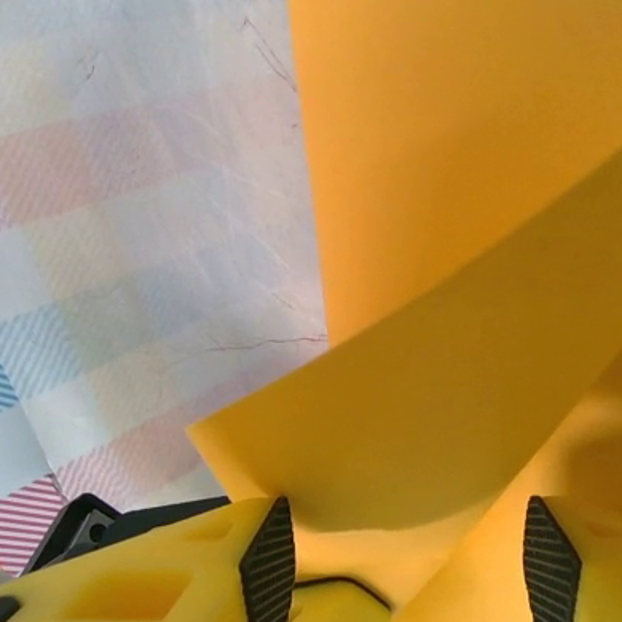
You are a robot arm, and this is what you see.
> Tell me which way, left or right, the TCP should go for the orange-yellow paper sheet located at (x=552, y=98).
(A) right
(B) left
(A)
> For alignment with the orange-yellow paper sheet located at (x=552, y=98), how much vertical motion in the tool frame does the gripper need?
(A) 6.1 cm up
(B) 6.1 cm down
(A)
